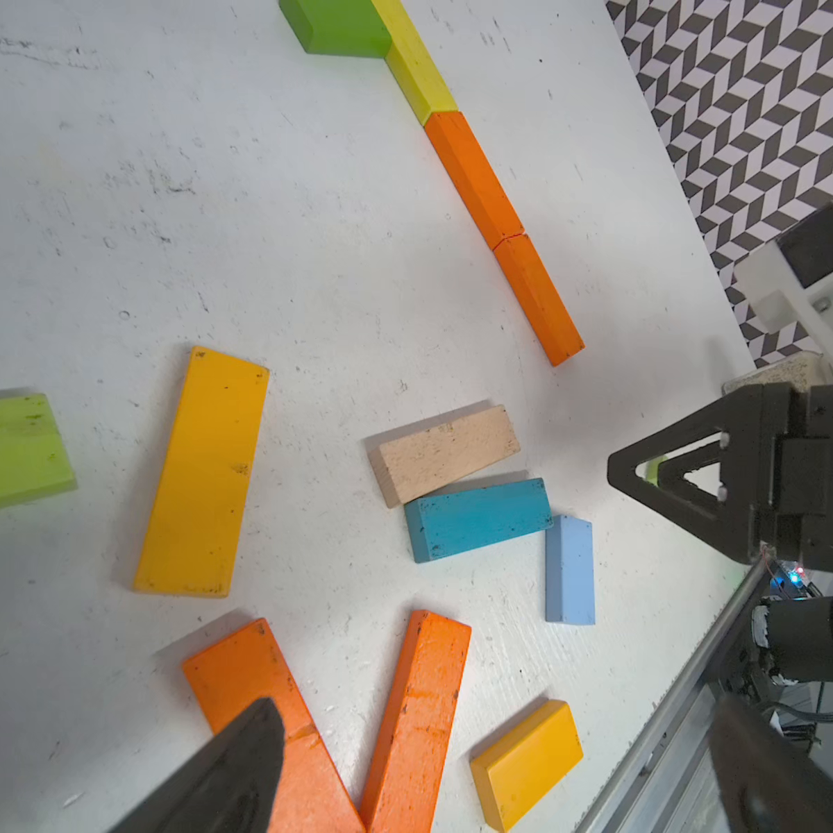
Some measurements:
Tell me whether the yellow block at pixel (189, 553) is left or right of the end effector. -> left
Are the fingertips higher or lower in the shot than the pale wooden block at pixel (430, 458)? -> lower
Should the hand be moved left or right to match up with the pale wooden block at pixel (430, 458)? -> left
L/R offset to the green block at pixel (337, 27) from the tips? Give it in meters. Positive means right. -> -0.08
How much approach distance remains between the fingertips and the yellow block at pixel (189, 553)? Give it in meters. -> 0.07
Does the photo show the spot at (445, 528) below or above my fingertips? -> above
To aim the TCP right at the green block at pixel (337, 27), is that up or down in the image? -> up
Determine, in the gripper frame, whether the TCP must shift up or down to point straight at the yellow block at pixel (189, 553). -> down
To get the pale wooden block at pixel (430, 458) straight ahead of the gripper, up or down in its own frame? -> down
